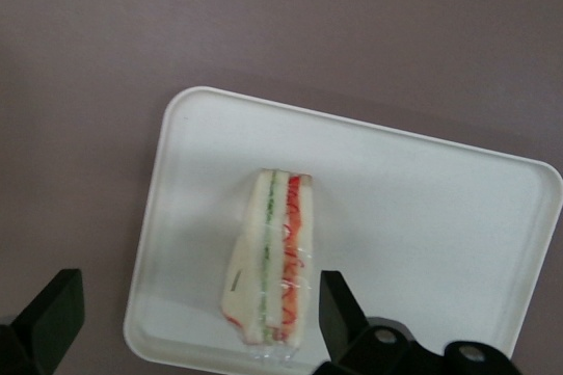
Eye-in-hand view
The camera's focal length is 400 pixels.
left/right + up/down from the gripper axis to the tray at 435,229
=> 20.5 cm to the right; 6.2 cm down
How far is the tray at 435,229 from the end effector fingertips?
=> roughly 30.0 cm
